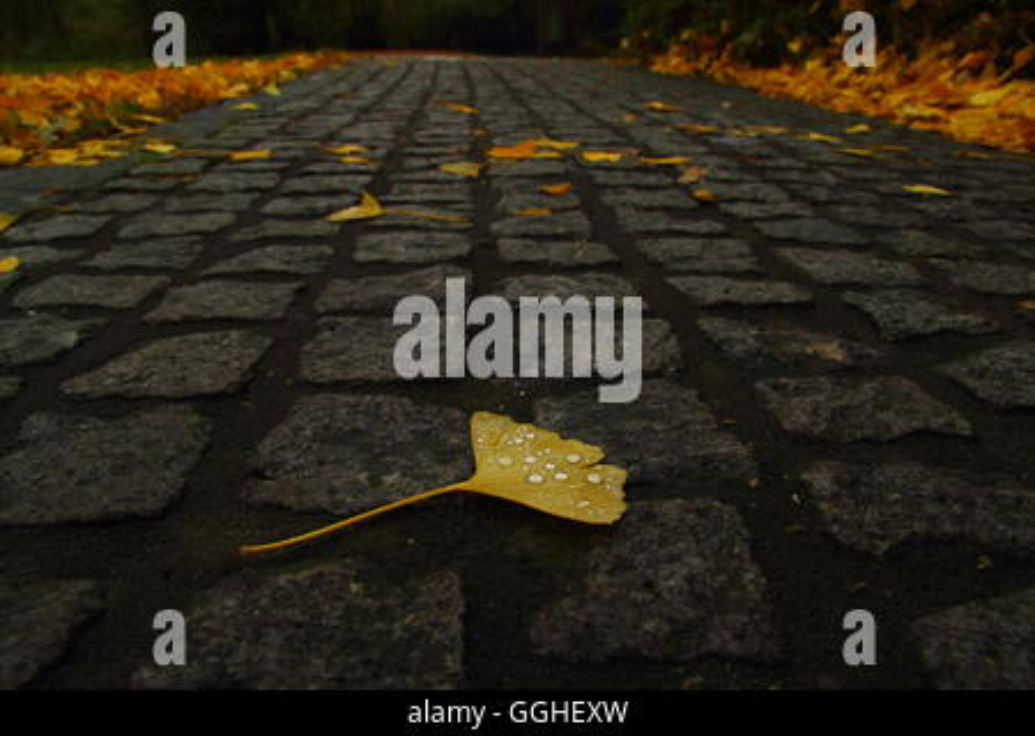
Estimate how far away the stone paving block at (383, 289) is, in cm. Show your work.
Opposite edges: (320, 294), (468, 274)
True span ~ 9.1 cm
Span in the image = sqrt((468 - 320)**2 + (294 - 274)**2) = 149 px
Focal length ~ 900 px
Distance = focal length * true span / span in the image = 900 * 9.1 / 149 = 55.0 cm
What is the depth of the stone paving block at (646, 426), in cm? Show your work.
Opposite edges: (534, 404), (754, 475)
True span ~ 10.2 cm
Span in the image = sqrt((754 - 534)**2 + (475 - 404)**2) = 231 px
Distance = focal length * true span / span in the image = 900 * 10.2 / 231 = 39.7 cm
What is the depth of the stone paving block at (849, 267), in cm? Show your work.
Opposite edges: (779, 251), (921, 278)
True span ~ 9.7 cm
Span in the image = sqrt((921 - 779)**2 + (278 - 251)**2) = 145 px
Distance = focal length * true span / span in the image = 900 * 9.7 / 145 = 60.2 cm
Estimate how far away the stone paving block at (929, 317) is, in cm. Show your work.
Opposite edges: (844, 294), (995, 329)
True span ~ 9.0 cm
Span in the image = sqrt((995 - 844)**2 + (329 - 294)**2) = 155 px
Distance = focal length * true span / span in the image = 900 * 9.0 / 155 = 52.3 cm
